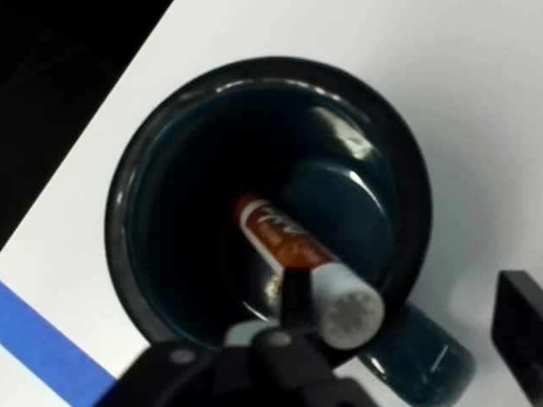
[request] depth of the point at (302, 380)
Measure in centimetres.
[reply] Estimated at 10.4 cm.
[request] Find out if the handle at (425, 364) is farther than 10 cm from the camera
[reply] Yes
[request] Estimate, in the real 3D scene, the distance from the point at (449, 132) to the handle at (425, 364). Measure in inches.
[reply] The distance is about 5.0 in.
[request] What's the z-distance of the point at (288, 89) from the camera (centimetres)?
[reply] Estimated at 19.9 cm.
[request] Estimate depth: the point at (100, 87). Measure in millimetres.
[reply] Maybe 1272 mm.
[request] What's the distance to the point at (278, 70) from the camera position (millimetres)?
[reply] It's roughly 199 mm from the lens.
